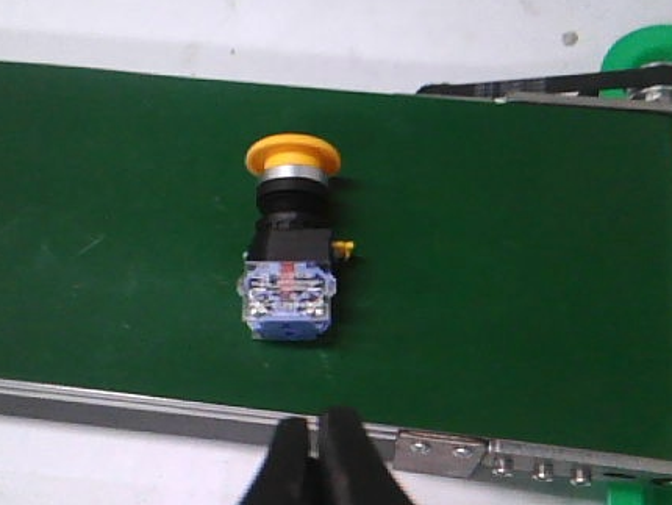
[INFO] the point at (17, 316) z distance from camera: 305 mm
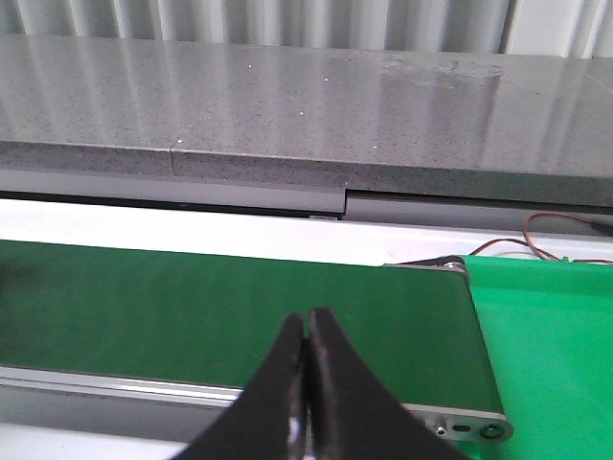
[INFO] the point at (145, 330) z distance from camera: 376 mm
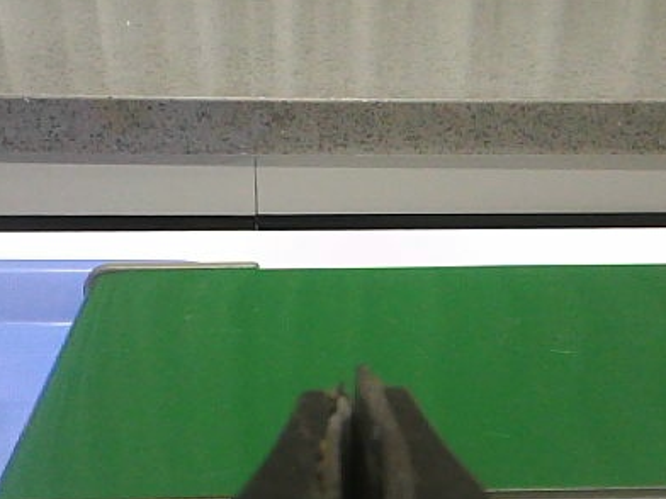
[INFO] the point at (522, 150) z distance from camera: 567 mm
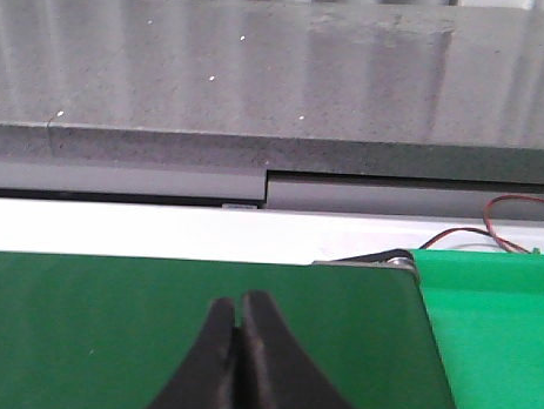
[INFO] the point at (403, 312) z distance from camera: 403 mm
